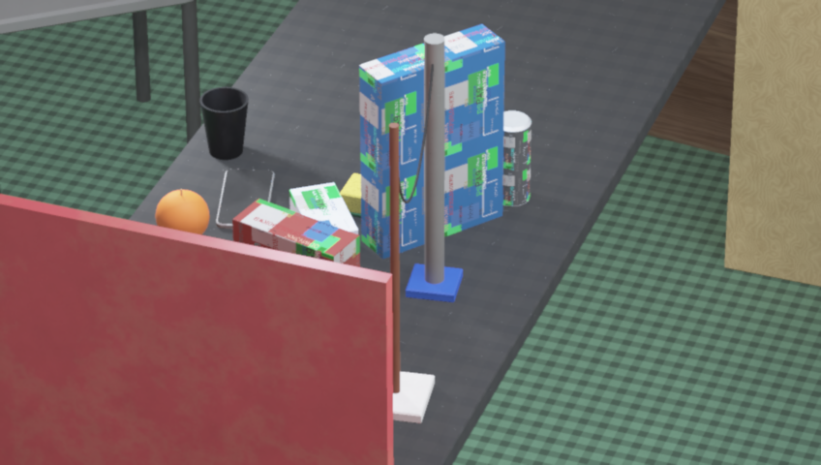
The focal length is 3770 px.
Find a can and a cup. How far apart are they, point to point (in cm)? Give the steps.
Can: at (516, 159), depth: about 533.4 cm
Cup: at (225, 121), depth: about 544.3 cm
Difference in the image plane: about 42.2 cm
Depth difference = 544.3 - 533.4 = 10.9 cm
Straight-line distance = sqrt(difference in the image plane^2 + depth difference^2) = sqrt(42.2^2 + 10.9^2) = 43.6 cm
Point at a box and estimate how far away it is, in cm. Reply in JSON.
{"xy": [463, 138], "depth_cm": 524.8}
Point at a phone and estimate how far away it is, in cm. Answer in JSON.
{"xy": [242, 193], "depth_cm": 540.1}
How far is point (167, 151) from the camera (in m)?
7.128
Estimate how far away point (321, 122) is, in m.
5.575
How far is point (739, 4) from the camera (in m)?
6.488
